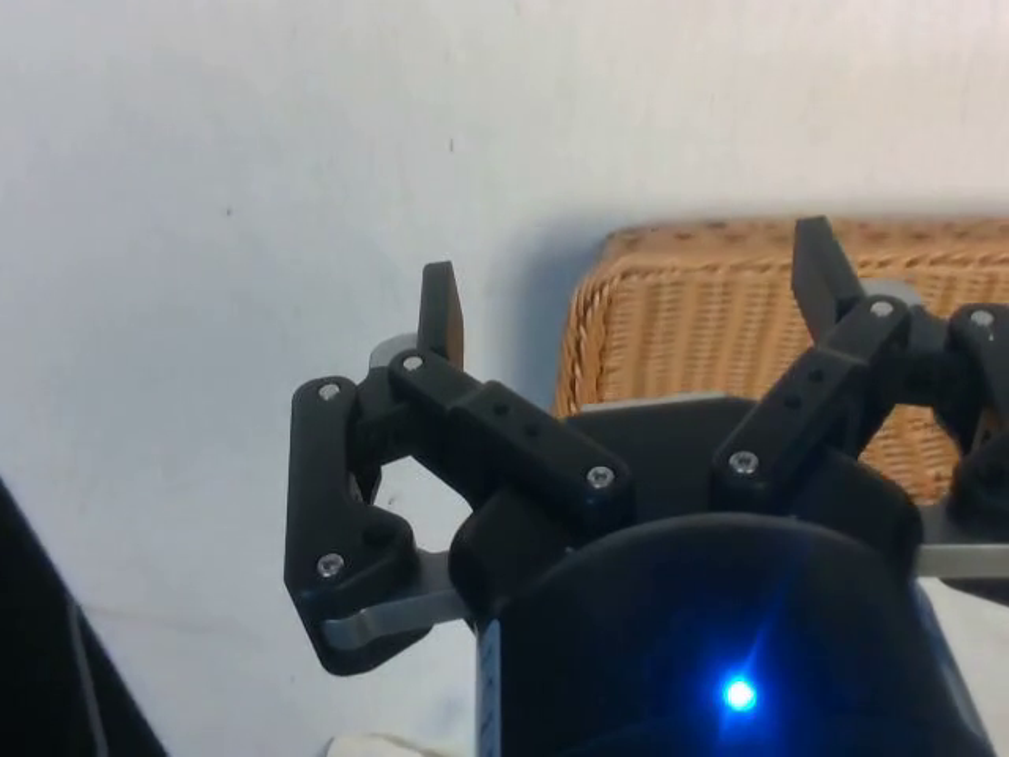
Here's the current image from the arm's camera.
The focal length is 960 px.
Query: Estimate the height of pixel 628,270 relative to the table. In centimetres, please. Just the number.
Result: 6.4
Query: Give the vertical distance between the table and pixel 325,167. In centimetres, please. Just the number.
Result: 0.0
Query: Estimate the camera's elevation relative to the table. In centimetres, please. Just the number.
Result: 42.5
